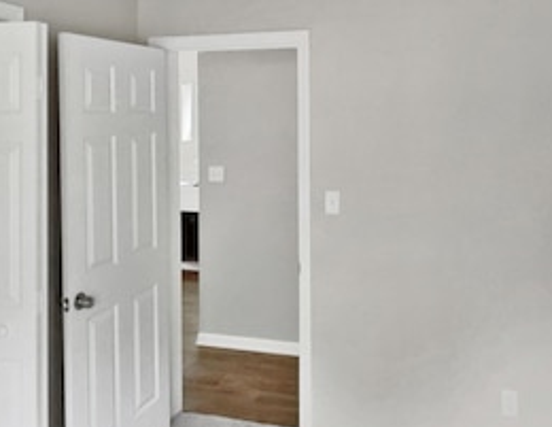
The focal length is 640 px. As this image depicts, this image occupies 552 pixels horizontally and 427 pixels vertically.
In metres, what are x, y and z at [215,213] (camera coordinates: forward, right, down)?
(4.97, -0.46, 0.00)

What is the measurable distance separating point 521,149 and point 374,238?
30.6 inches

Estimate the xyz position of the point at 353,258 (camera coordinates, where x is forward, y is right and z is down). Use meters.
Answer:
(3.10, 0.38, 0.22)

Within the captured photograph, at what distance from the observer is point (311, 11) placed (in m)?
3.08

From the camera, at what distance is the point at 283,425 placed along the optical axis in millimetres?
3571

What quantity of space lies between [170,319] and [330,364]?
0.91m

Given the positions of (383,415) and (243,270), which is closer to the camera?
(383,415)

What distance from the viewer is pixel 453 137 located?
2.89 meters

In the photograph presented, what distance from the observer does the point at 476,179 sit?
2.87 m

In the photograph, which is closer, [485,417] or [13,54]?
[13,54]

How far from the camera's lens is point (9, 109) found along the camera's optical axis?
7.30ft

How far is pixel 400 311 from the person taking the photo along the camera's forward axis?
3031mm

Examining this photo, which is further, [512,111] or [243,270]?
[243,270]

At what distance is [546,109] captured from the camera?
2745mm

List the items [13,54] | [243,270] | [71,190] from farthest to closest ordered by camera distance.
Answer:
[243,270]
[71,190]
[13,54]

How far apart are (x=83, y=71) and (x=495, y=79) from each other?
178 cm

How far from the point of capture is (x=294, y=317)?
190 inches

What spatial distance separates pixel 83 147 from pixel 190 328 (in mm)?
2988

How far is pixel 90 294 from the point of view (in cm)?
270

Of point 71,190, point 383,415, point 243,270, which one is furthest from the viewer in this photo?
point 243,270

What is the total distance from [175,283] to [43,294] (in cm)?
131

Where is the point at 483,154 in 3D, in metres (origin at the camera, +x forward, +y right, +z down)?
(2.85, 0.94, -0.27)

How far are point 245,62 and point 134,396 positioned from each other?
2.59 meters
